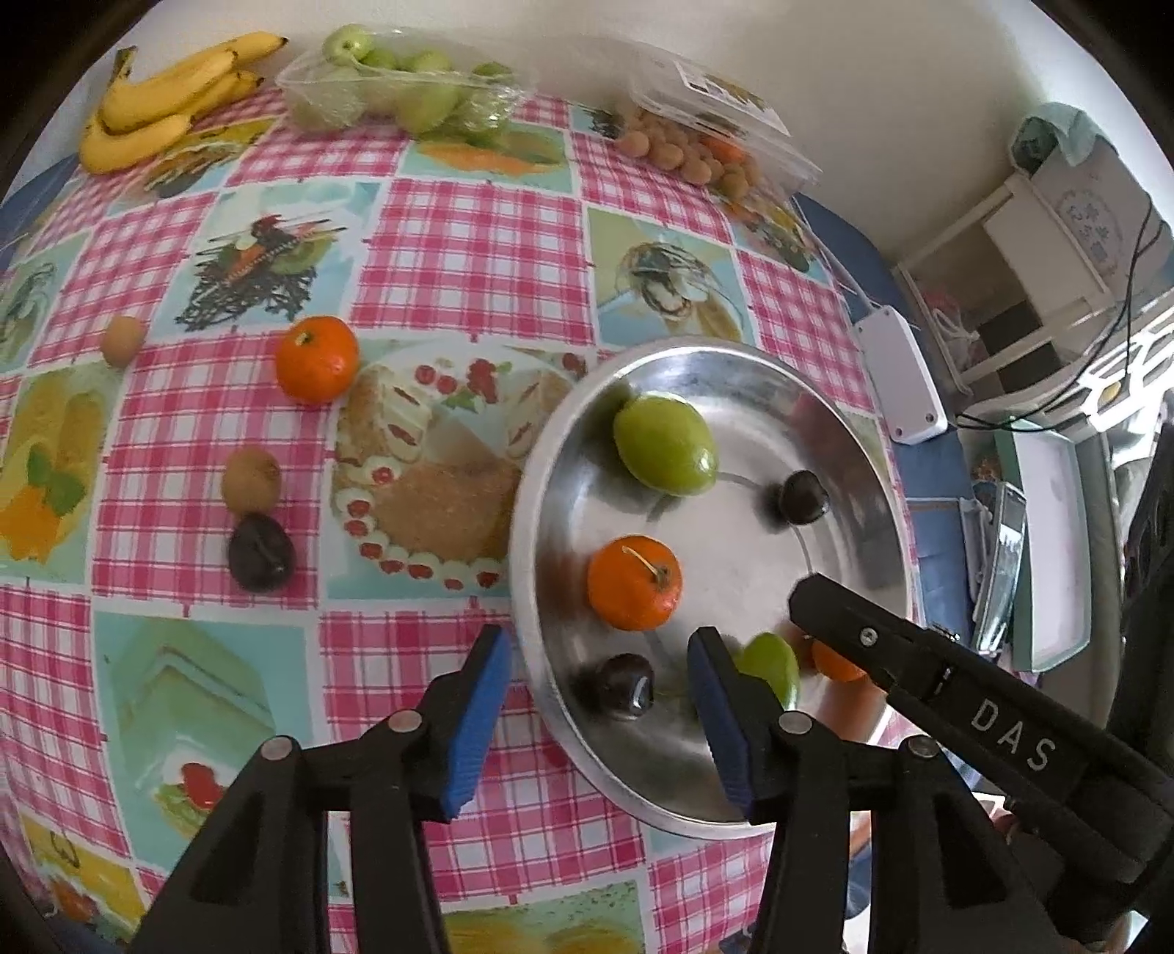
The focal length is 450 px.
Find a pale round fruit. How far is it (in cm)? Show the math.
Position in the image: (666, 445)
Endpoints: (650, 394), (680, 495)
Size in pixels = √((680 − 650)² + (495 − 394)²) = 105 px
True size ≈ 4.6 cm
Distance = focal length × true size ÷ size in pixels = 450 × 4.6 ÷ 105 = 19.7 cm
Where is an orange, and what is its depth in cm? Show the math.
Position in the image: (633, 574)
Endpoints: (587, 583), (682, 583)
Size in pixels = 682 − 587 = 95 px
True size ≈ 3.6 cm
Distance = focal length × true size ÷ size in pixels = 450 × 3.6 ÷ 95 = 17.1 cm
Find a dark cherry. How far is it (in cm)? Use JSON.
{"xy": [258, 548], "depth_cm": 12.4}
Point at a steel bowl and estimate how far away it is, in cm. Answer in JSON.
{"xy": [772, 425], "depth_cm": 24.6}
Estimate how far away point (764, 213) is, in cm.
34.6
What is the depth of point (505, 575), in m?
0.178
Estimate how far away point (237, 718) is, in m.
0.120
